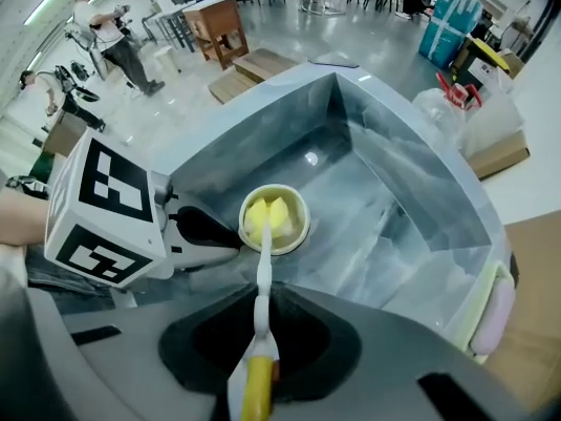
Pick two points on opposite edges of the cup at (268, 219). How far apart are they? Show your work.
True span ≈ 9.0 cm
Endpoints: (238, 219), (309, 219)
Apparent span = 309 - 238 = 71 px
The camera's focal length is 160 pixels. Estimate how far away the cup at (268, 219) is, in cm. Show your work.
Depth = focal length · true span / apparent span = 160 · 9.0 / 71 = 20.3 cm
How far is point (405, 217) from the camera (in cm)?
23.7
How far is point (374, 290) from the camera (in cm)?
21.8
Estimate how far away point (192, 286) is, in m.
0.261
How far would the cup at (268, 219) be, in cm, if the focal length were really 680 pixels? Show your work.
Depth = focal length · true span / apparent span = 680 · 9.0 / 71 = 86.2 cm
